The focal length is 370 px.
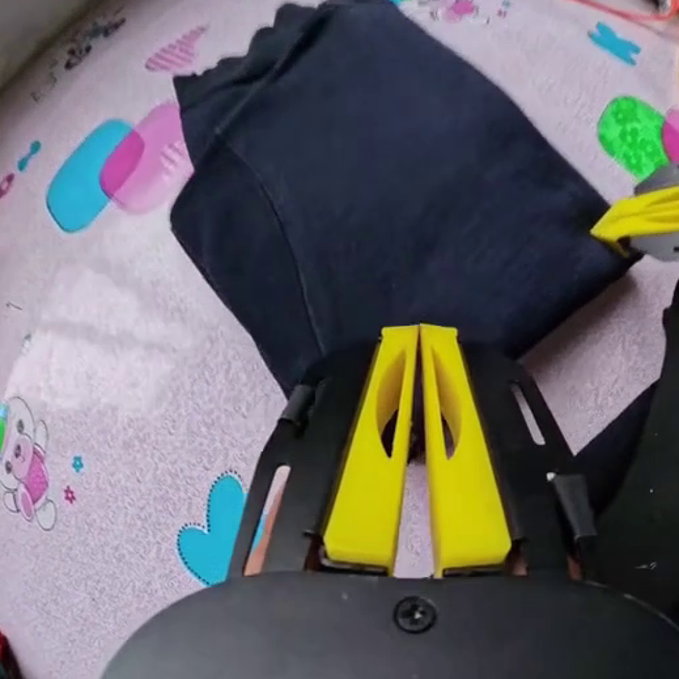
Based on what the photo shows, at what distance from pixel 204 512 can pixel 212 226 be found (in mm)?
235

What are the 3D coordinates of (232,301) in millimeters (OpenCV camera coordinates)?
(-83, -29, 278)

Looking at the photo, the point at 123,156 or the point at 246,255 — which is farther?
the point at 123,156

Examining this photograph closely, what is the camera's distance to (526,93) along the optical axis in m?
0.33

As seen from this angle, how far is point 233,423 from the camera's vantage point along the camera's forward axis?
0.30 metres

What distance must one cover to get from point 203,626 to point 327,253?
0.24 metres

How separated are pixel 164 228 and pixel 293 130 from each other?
0.16m

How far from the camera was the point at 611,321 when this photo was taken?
264 millimetres

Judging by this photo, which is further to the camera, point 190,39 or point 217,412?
point 190,39

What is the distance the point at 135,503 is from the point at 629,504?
0.41m

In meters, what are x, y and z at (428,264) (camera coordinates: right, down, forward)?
(0.062, -0.053, 0.251)

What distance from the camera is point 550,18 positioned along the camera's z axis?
0.35 metres

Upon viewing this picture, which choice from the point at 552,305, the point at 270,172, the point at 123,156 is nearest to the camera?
the point at 552,305

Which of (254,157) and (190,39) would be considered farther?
(190,39)

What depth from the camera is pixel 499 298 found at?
23.8 cm

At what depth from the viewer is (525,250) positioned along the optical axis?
0.24 meters

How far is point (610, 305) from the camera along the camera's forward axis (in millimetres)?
267

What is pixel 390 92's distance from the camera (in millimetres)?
283

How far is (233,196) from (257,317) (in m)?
0.11

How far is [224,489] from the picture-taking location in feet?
0.94

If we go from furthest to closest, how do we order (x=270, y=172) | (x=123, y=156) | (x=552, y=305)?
(x=123, y=156) → (x=270, y=172) → (x=552, y=305)

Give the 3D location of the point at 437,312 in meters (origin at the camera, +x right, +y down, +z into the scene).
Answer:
(0.067, -0.019, 0.244)

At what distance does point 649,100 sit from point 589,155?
186 mm
